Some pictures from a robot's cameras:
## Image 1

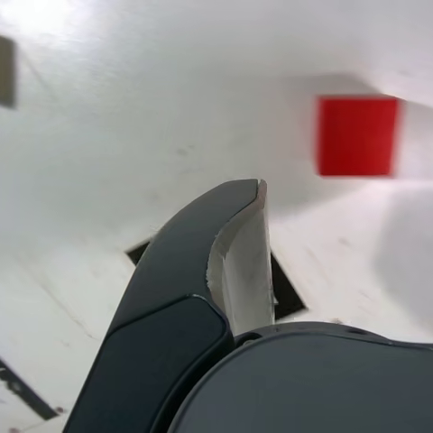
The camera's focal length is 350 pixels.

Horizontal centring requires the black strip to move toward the right.
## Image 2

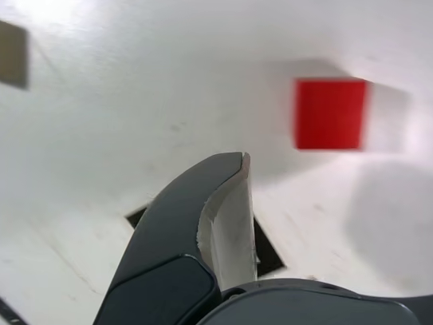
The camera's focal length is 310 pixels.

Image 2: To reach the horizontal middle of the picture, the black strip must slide right.
